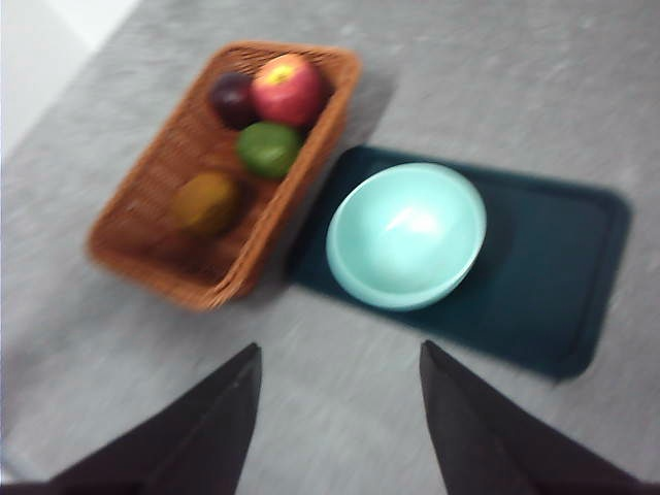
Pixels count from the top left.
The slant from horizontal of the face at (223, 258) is 2°.
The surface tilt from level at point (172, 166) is 68°.
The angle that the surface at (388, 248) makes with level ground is 24°.
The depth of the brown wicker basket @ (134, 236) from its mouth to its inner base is 0.055 meters.
